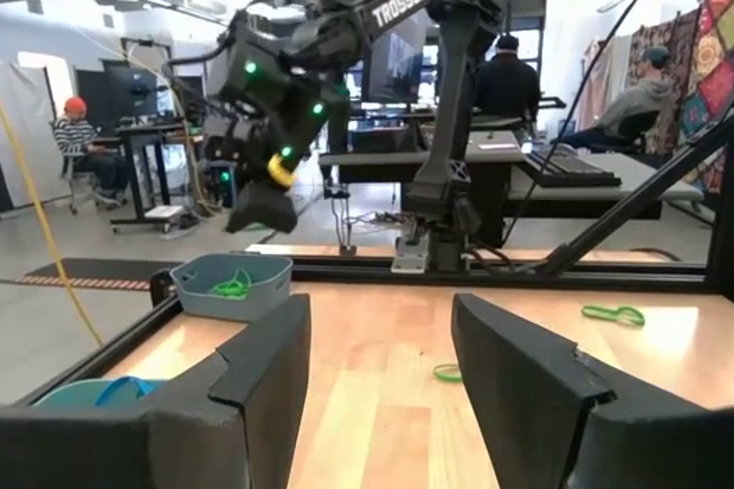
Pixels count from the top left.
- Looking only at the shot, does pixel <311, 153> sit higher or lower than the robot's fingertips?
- Higher
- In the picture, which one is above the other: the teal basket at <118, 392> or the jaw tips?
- The jaw tips
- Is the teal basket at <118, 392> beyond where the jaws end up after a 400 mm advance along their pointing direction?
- No
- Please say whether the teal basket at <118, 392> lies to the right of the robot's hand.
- No
